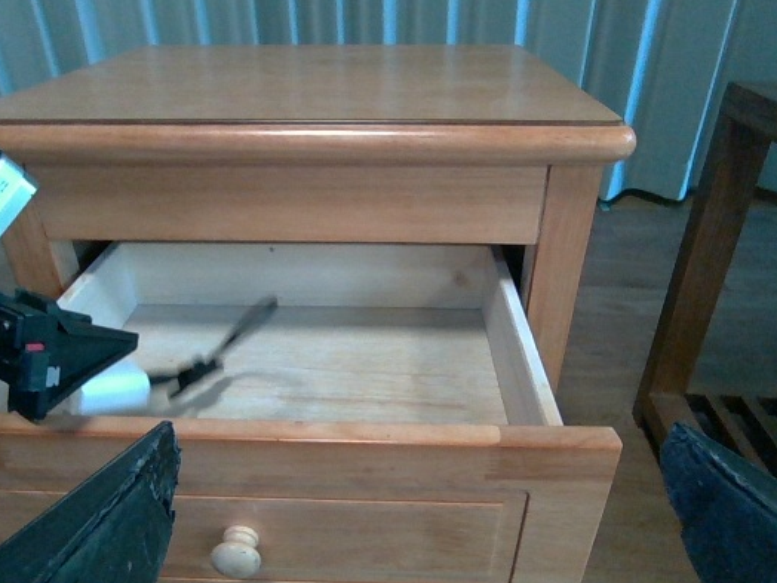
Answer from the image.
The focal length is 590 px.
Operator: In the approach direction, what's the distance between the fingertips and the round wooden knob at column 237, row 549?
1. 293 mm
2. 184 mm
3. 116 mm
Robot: 3
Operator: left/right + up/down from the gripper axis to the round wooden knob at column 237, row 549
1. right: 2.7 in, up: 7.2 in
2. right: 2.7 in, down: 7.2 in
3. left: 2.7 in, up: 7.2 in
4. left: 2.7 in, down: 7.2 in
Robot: 4
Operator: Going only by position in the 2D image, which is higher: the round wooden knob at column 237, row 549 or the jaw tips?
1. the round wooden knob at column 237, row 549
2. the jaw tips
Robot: 2
